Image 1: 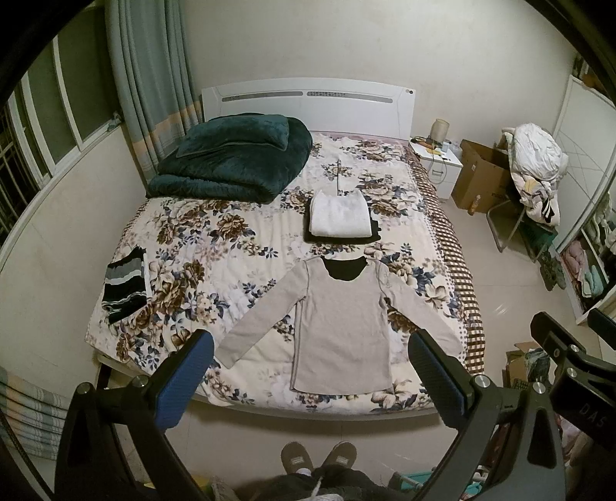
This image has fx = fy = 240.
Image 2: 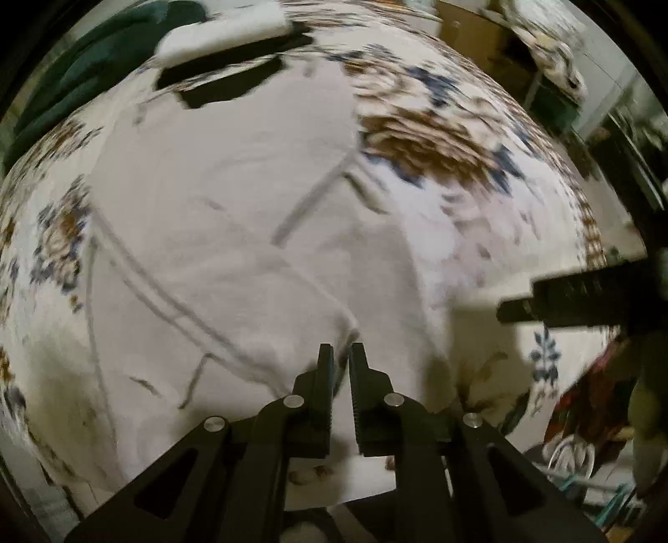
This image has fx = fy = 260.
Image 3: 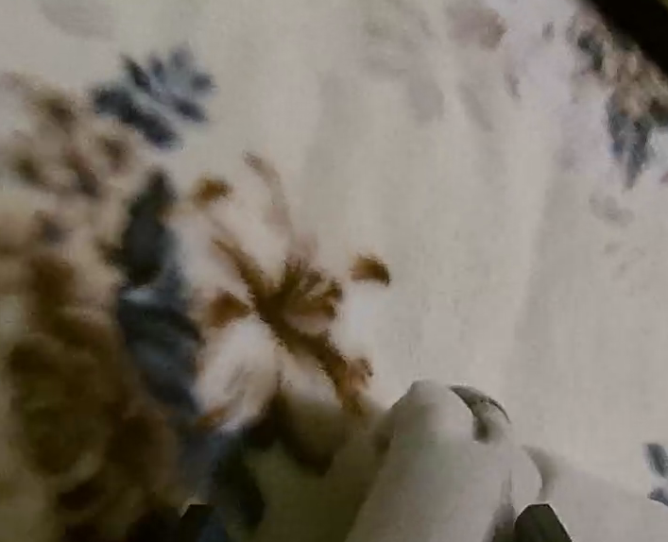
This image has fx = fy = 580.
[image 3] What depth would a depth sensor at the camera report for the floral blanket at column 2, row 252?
11.6 centimetres.
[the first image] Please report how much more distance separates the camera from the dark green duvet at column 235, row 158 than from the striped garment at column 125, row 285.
32.5 centimetres.
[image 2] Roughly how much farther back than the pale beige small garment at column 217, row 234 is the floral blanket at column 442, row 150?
3.5 centimetres.
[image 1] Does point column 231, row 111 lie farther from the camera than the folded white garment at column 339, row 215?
Yes.
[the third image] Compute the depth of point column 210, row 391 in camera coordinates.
12.8 centimetres.
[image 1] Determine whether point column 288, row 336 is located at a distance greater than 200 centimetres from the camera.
No.
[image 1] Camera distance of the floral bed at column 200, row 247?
89.5 centimetres.
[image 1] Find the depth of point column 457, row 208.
180.0 centimetres.
